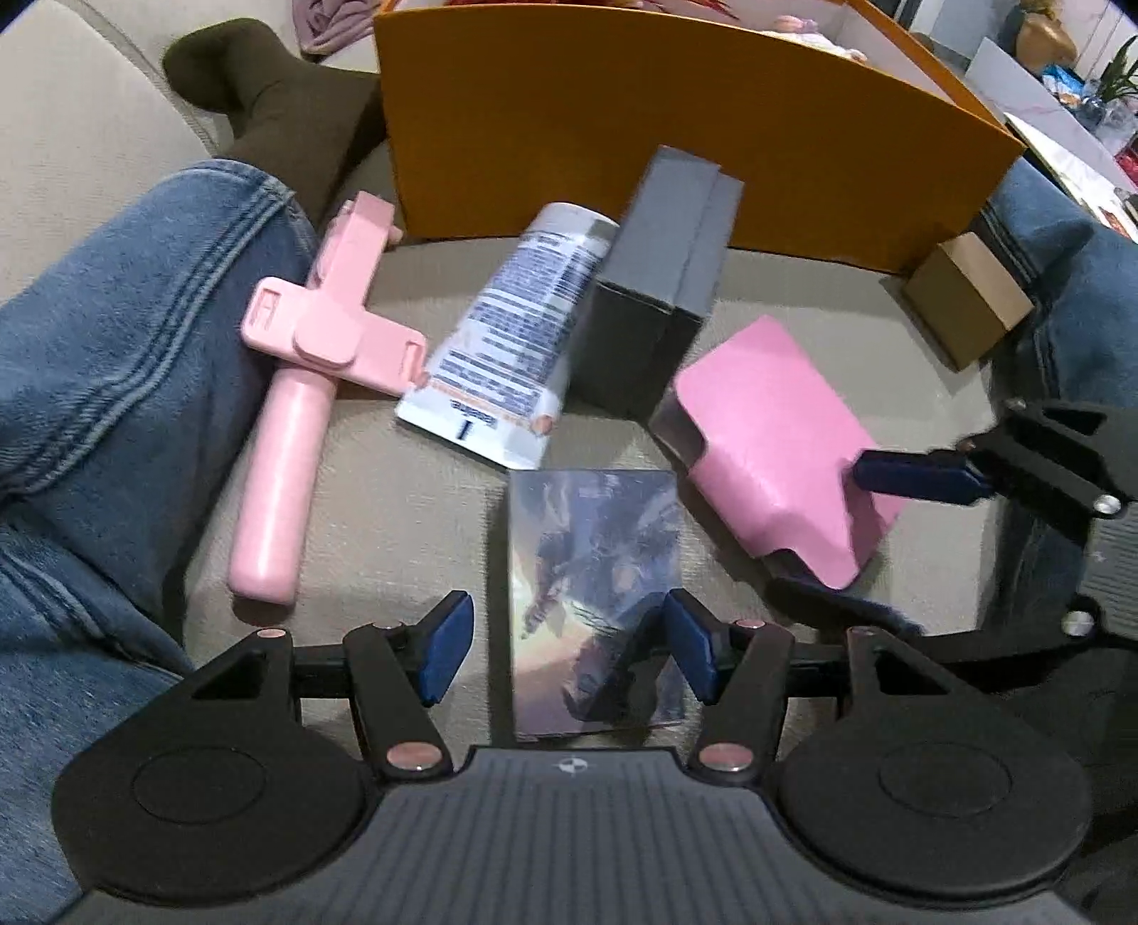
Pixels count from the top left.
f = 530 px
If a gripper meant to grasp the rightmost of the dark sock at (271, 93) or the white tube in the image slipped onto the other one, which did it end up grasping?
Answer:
the dark sock
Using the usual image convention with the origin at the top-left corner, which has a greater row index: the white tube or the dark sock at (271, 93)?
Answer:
the white tube
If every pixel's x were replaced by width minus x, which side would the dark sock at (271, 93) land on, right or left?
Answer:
right
